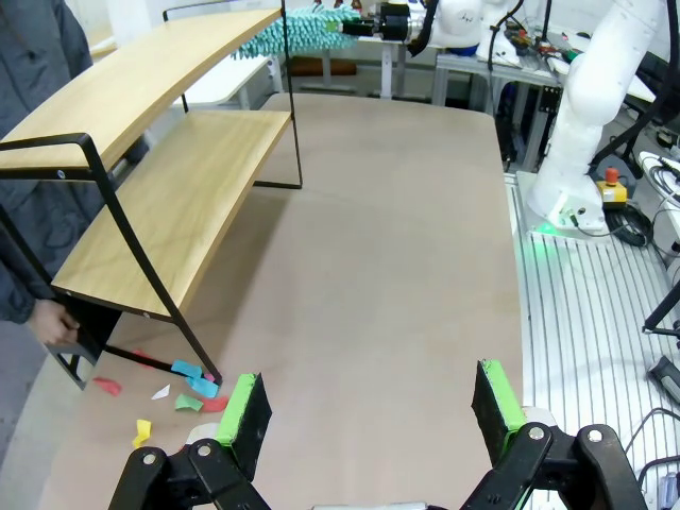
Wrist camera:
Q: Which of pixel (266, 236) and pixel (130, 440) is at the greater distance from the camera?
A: pixel (266, 236)
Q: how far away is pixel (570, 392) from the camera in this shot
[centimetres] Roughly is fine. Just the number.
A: 58
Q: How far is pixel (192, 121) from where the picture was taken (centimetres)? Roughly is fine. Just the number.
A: 60
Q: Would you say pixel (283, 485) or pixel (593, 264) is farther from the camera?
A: pixel (593, 264)
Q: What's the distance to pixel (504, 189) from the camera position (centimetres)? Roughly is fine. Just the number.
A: 72
